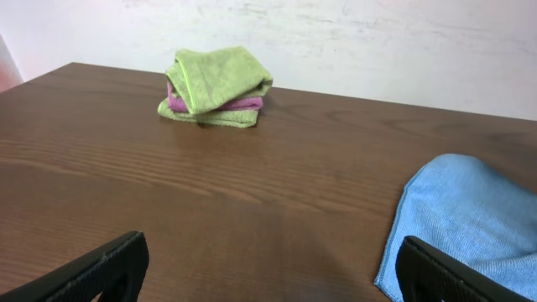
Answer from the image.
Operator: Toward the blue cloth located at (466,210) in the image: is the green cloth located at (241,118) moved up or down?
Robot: down
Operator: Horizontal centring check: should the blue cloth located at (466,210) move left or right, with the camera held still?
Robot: left
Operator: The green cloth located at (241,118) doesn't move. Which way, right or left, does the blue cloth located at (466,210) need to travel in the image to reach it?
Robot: left
